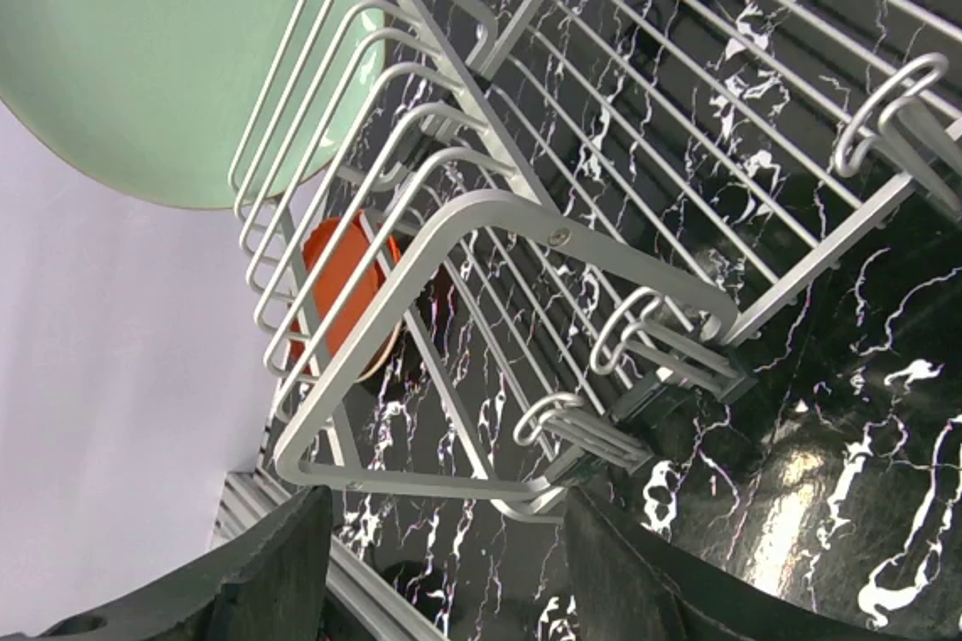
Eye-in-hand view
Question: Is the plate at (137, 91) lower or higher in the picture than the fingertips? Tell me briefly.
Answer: In the picture, the plate at (137, 91) appears higher than the fingertips.

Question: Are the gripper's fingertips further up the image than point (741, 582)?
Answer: Yes.

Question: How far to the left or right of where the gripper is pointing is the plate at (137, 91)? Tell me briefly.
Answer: My estimate is 16.3 centimetres left.

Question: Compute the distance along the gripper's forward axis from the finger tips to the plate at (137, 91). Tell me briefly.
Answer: Approximately 27.0 centimetres.

